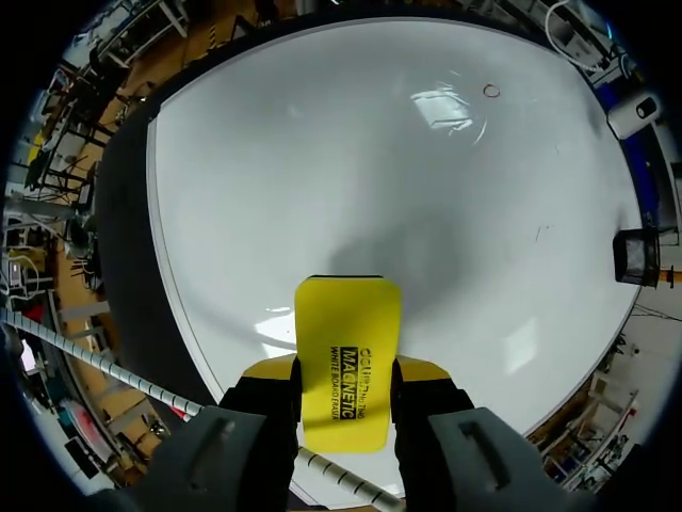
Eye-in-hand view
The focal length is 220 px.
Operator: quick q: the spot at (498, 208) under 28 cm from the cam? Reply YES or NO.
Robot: YES
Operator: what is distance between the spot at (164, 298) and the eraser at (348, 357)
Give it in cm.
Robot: 19.0 cm
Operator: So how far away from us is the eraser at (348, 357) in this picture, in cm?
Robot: 9.2 cm
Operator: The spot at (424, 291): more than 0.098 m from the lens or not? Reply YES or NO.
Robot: YES
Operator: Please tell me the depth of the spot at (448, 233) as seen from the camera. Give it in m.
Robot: 0.157 m
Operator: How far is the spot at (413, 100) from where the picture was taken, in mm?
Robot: 155 mm
